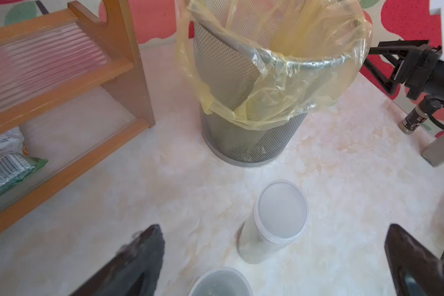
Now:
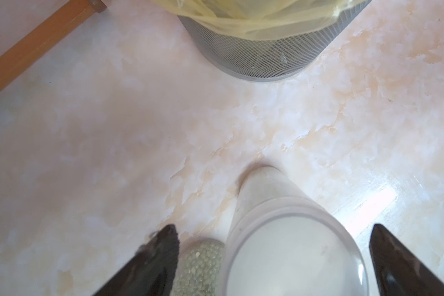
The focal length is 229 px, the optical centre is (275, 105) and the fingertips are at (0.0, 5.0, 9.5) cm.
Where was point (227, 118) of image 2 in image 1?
[227, 191]
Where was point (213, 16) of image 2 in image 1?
[246, 120]
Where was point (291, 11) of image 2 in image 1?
[274, 118]
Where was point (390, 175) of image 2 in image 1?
[338, 226]
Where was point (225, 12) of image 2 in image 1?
[251, 118]
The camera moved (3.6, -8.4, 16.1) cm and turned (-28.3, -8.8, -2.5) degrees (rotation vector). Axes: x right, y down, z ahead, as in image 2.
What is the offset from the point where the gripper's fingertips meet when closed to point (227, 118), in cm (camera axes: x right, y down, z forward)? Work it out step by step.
In image 1: (227, 191)
Lens distortion: small, but non-square pixels can throw off triangulation
Depth by eye ≈ 26.4 cm
Right of the camera ≈ -5.6 cm
Down from the camera ≈ 1.3 cm
From the fingertips = (right, down, depth) − fingertips = (-5.6, 1.3, 26.4) − (0.0, 5.0, 9.5) = (-5.6, -3.7, 16.9) cm
Between the fingers? no
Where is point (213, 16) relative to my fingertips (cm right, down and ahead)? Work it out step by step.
In image 1: (246, 120)
Lens distortion: small
Without the rotation = (246, 120) rotated by (28.3, 8.8, 2.5) degrees = (283, 0)
Disparity in x = 283 − 213 = 70 px
Pixels from centre = 283 − 275 = 8 px
Depth = (focal length × move right − pixels from centre × move ahead) ÷ disparity = (229 × 3.6 − 8 × 16.1) ÷ 70 = (824.4 − 128.8) ÷ 70 = 695.6 ÷ 70 = 9.9 cm
Right of the camera ≈ -2.7 cm
Down from the camera ≈ -3.6 cm
From the fingertips = (right, down, depth) − fingertips = (-2.7, -3.6, 9.9) − (0.0, 5.0, 9.5) = (-2.7, -8.6, 0.4) cm
Between the fingers? no
